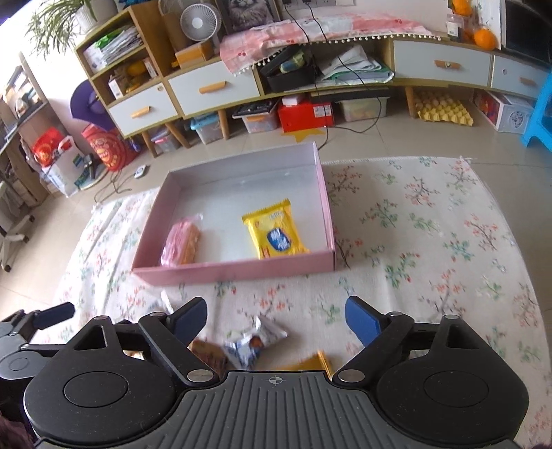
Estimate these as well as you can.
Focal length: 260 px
- I'm trying to tell which is farther from the camera, the point at x=252, y=384 or the small silver-blue packet at x=254, y=340. Reply in plain English.
- Of the point at x=252, y=384 and the small silver-blue packet at x=254, y=340, the one with the larger depth is the small silver-blue packet at x=254, y=340.
- Roughly how far is the point at x=457, y=125 from the small silver-blue packet at x=254, y=340 in the actual scene? Answer in mm. Reply in plain English.
- distance from the point at x=457, y=125 to the small silver-blue packet at x=254, y=340 is roughly 1224 mm
- At what distance from the camera does the point at x=91, y=136 appear? Answer in mm. Reply in plain English.
- Along the camera's viewing axis, the point at x=91, y=136 is 1130 mm out.
- How far is the point at x=455, y=72 from me, looking through this camera? Answer in mm. Reply in plain English.
- Seen from the camera, the point at x=455, y=72 lies at a depth of 692 mm.
